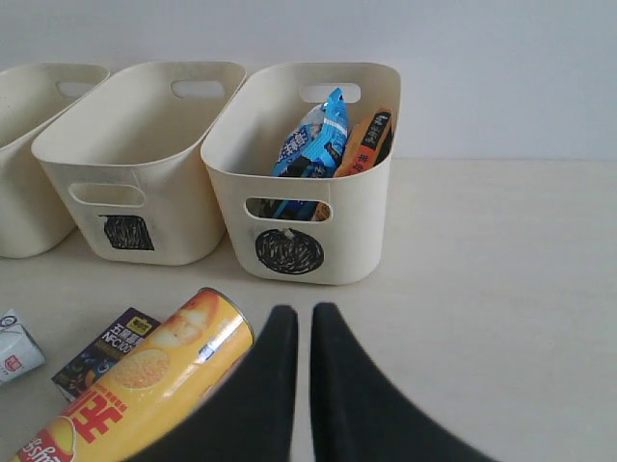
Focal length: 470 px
The yellow-orange tube at (136, 386): more than 0.7 m from the lens or not? Write 1 for yes and 0 for no. 0
The blue bag at (313, 140): more than 0.3 m from the lens or not? Write 1 for yes and 0 for no. 1
The square bin at (184, 206): more than 0.79 m from the lens or not? Write 1 for yes and 0 for no. 0
The circle bin at (366, 221): more than 1 m from the lens or not? Write 1 for yes and 0 for no. 0
The dark purple carton at (101, 347): more than 0.91 m from the lens or not? Write 1 for yes and 0 for no. 0
The spot at (541, 194): more than 1 m from the lens or not? Write 1 for yes and 0 for no. 0
Nearer to camera: the spot at (439, 155), or the spot at (231, 264)? spot at (231, 264)
